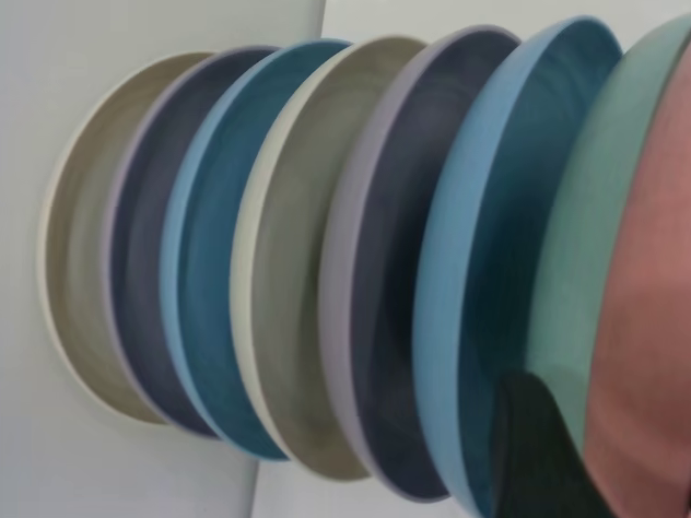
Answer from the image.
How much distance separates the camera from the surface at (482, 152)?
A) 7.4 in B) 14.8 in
A)
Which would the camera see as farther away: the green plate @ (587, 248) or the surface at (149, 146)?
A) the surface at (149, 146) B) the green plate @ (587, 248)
A)
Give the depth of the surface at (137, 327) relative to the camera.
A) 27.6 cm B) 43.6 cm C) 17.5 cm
A)
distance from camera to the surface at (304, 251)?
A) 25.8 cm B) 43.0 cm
A)
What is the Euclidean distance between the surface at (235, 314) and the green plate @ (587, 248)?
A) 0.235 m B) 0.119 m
B)
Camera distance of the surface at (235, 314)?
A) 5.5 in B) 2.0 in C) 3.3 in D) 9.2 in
D)
